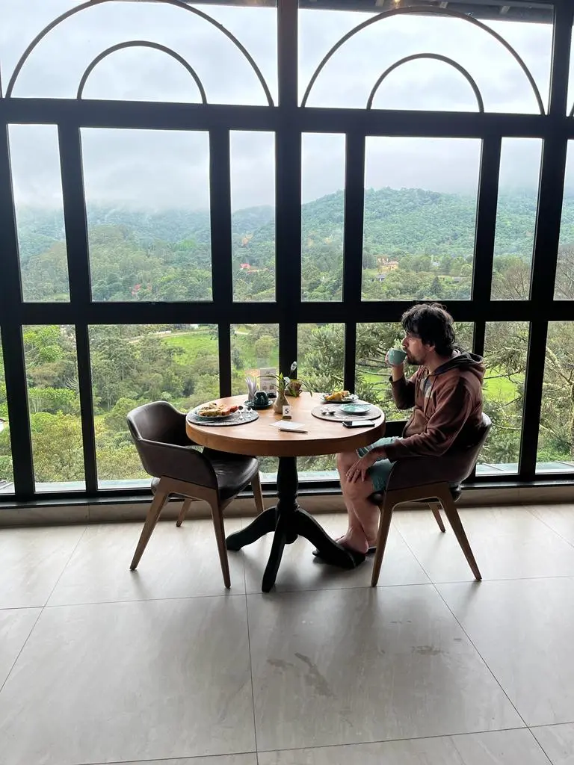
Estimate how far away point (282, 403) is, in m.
2.629
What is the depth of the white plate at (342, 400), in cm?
278.9
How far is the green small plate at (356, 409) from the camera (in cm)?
256.4
